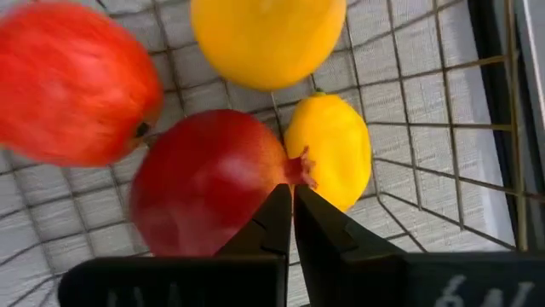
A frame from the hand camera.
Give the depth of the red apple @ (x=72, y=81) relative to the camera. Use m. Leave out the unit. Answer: 0.115
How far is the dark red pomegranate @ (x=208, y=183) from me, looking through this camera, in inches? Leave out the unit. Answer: 4.9
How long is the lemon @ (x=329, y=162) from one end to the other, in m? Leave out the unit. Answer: 0.065
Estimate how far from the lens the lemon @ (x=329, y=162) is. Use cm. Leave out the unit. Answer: 15.8
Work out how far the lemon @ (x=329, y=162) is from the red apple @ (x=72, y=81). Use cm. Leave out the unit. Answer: 12.9
